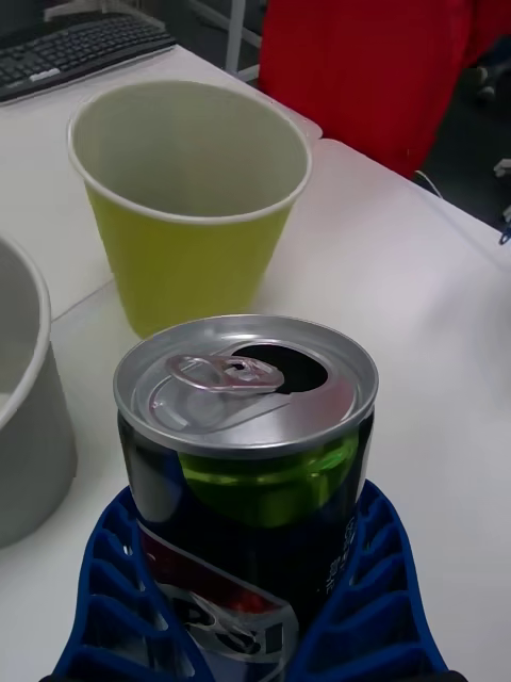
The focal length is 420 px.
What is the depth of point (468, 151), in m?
2.456
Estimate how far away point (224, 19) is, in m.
2.578
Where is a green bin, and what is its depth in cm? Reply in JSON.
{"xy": [185, 196], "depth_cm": 48.9}
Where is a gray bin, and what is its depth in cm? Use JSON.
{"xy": [28, 415], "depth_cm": 23.8}
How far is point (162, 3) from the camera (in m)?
2.871
